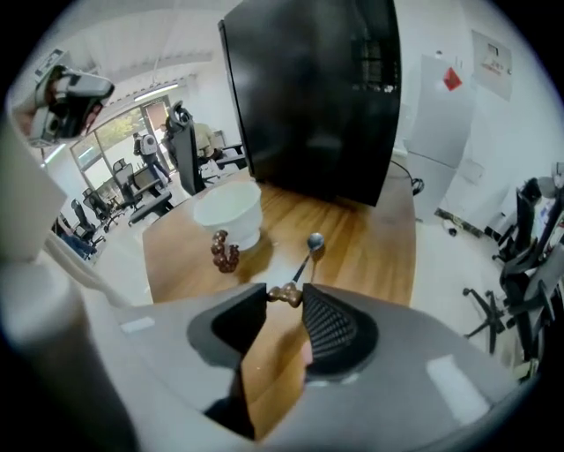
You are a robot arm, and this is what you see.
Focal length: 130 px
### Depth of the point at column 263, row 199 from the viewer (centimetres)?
32.8 cm

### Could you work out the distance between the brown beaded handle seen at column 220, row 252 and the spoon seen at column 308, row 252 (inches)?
5.1 in

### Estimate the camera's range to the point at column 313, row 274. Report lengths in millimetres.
176 mm

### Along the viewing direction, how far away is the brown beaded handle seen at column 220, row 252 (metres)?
0.136 m

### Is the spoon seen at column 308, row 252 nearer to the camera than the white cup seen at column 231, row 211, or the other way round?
the spoon

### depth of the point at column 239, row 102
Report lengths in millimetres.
253 mm

